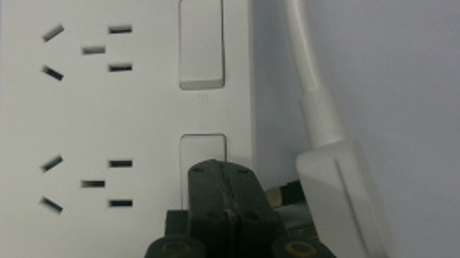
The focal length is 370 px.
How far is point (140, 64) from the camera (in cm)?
11.7
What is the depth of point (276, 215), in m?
0.073
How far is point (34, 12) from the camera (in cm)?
12.4
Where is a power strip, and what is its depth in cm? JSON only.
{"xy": [128, 86], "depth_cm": 11.7}
